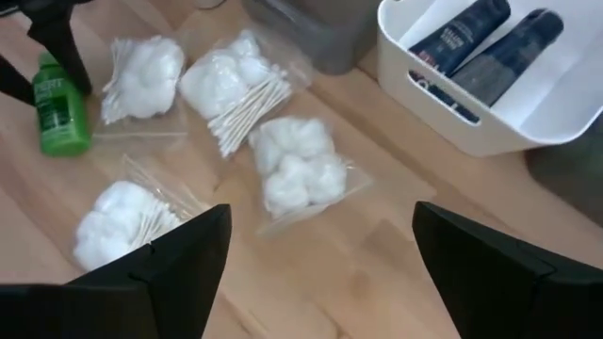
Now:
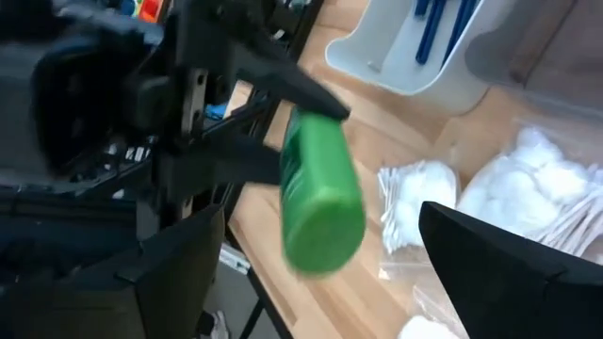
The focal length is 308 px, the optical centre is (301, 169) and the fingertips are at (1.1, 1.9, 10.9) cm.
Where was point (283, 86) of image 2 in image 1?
out of view
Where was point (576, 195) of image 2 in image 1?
[259, 79]
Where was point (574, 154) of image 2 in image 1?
[266, 52]
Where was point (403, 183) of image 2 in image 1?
[134, 52]
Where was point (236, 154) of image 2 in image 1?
out of view
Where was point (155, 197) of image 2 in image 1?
out of view
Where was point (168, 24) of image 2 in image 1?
out of view
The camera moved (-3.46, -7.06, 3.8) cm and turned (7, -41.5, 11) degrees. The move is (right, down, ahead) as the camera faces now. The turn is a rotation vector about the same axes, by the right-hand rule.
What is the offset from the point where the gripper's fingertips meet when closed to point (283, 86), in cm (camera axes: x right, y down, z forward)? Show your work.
In image 1: out of view, so can't triangulate
Depth by eye ≈ 13.0 cm
Right of the camera = (x − centre x) × depth / focal length = (283 − 301) × 13.0 / 308 = -0.8 cm
Down from the camera = (y − centre y) × depth / focal length = (86 − 169) × 13.0 / 308 = -3.5 cm
From the fingertips = (right, down, depth) − fingertips = (-0.8, -3.5, 13.0) − (1.1, 1.9, 10.9) = (-1.9, -5.4, 2.1) cm
Between the fingers? no
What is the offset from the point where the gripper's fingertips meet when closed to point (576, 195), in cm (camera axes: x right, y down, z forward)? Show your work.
In image 1: (259, 79)
Lens distortion: small
Corrected for the turn = (259, 79) rotated by (-7, 41.5, -11) degrees = (486, 95)
Disparity in y = 95 − 195 = -100 px
Pixels from centre = 95 − 169 = -74 px
Depth = (focal length × move down − pixels from centre × move ahead) / disparity = (308 × (-7.06) − (-74) × 3.8) / (-100) = (-2174.48 − (-281.2)) / (-100) = -1893.28 / (-100) = 18.9 cm
Right of the camera ≈ 17.1 cm
Down from the camera ≈ 1.6 cm
From the fingertips = (right, down, depth) − fingertips = (17.1, 1.6, 18.9) − (1.1, 1.9, 10.9) = (16.0, -0.3, 8.0) cm
Between the fingers? no
